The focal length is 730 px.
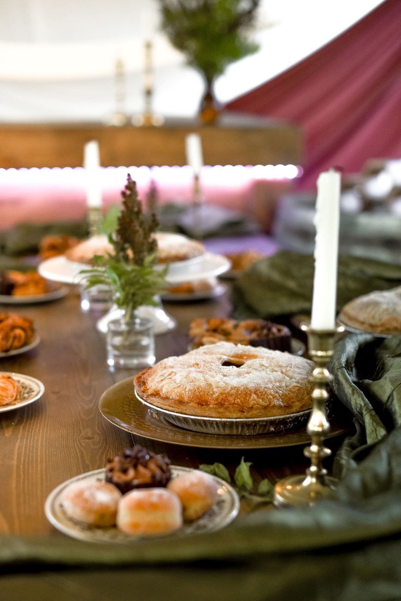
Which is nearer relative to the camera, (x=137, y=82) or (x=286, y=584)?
(x=286, y=584)

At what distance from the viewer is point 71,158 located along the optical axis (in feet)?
10.8

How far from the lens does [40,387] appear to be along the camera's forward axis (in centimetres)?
117

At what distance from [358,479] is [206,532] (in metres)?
0.17

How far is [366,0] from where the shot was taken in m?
2.38

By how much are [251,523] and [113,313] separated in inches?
42.3

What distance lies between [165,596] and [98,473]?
0.80 feet

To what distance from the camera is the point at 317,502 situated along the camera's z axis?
706 millimetres

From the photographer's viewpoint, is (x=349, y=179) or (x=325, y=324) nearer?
(x=325, y=324)

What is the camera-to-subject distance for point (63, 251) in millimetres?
2375

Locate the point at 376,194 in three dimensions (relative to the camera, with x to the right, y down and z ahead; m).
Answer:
(0.68, -0.41, 2.82)

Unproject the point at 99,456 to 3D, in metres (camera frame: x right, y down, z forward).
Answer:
(-0.13, 0.20, 0.96)

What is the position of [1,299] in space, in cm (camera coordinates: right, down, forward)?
(-51, 0, 189)

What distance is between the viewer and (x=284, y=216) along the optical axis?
321 cm

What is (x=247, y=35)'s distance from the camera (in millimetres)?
3471

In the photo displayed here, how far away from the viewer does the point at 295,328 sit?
1638 millimetres

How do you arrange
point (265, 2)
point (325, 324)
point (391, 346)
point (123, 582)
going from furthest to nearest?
point (265, 2), point (391, 346), point (325, 324), point (123, 582)

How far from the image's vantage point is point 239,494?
837 millimetres

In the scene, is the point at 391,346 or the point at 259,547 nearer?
the point at 259,547

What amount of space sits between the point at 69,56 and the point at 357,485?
474cm

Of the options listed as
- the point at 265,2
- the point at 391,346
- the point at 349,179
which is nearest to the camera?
the point at 391,346

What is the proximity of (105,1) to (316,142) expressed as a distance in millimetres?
1710

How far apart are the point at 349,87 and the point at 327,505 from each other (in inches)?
154
